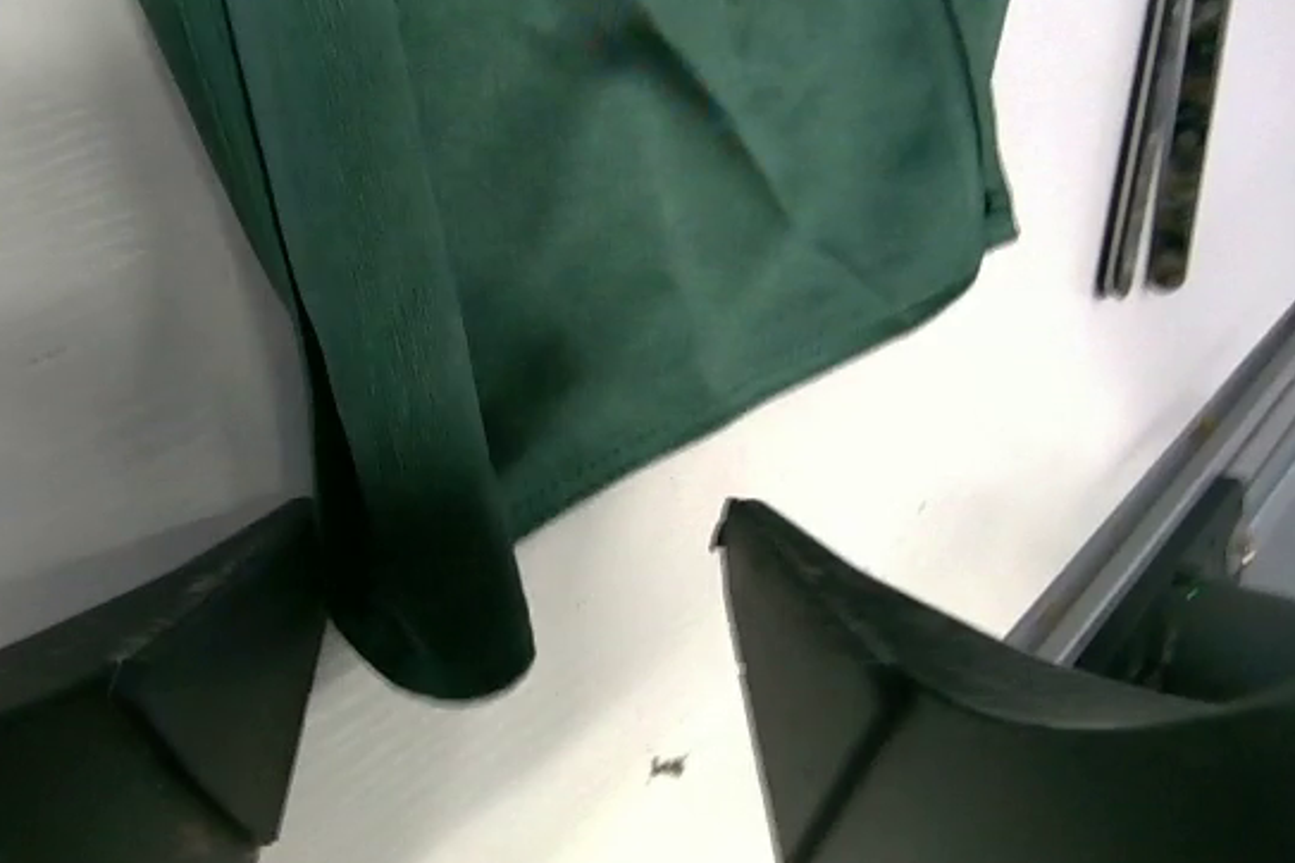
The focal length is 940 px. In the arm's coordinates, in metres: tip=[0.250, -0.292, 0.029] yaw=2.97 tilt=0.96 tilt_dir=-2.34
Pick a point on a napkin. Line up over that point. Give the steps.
Napkin: at (416, 430)
Where the gripper would land: (504, 511)
Error right in the image ≈ -0.016 m
Error up in the image ≈ 0.016 m
Image right, in the arm's axes = (cos(yaw), sin(yaw)) = (cos(2.97), sin(2.97)) = (-0.985, 0.171)
Image up, in the arm's axes = (-sin(yaw), cos(yaw)) = (-0.171, -0.985)
Move = error right × image right + error up × image up = -0.016 × (-0.985, 0.171) + 0.016 × (-0.171, -0.985) = (0.013, -0.018) m
Goal = tip + move = (0.250, -0.292) + (0.013, -0.018) = (0.263, -0.310) m
Distance to move = √(0.013² + (-0.018)²) = 0.022 m
Already lined up (within 0.02 m)? 0.022 ≥ 0.02, so no
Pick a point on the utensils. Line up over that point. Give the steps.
Utensils: at (1174, 70)
Where the gripper would land: (504, 511)
Error right in the image ≈ 0.310 m
Error up in the image ≈ 0.114 m
Image right, in the arm's axes = (cos(yaw), sin(yaw)) = (cos(2.97), sin(2.97)) = (-0.985, 0.171)
Image up, in the arm's axes = (-sin(yaw), cos(yaw)) = (-0.171, -0.985)
Move = error right × image right + error up × image up = 0.310 × (-0.985, 0.171) + 0.114 × (-0.171, -0.985) = (-0.325, -0.059) m
Goal = tip + move = (0.250, -0.292) + (-0.325, -0.059) = (-0.075, -0.351) m
Distance to move = √((-0.325)² + (-0.059)²) = 0.330 m
Already lined up (within 0.02 m)? 0.330 ≥ 0.02, so no
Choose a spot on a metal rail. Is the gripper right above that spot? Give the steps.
Metal rail: at (1188, 487)
Where the gripper would land: (504, 511)
Error right in the image ≈ 0.413 m
Error up in the image ≈ -0.060 m (as if seen from straight overhead; perspective puts the point's pixel above the landing spot)
Image right, in the arm's axes = (cos(yaw), sin(yaw)) = (cos(2.97), sin(2.97)) = (-0.985, 0.171)
Image up, in the arm's axes = (-sin(yaw), cos(yaw)) = (-0.171, -0.985)
Move = error right × image right + error up × image up = 0.413 × (-0.985, 0.171) + (-0.060) × (-0.171, -0.985) = (-0.397, 0.130) m
Goal = tip + move = (0.250, -0.292) + (-0.397, 0.130) = (-0.147, -0.162) m
Distance to move = √((-0.397)² + 0.130²) = 0.418 m
Lined up (within 0.02 m)? 0.418 ≥ 0.02, so no
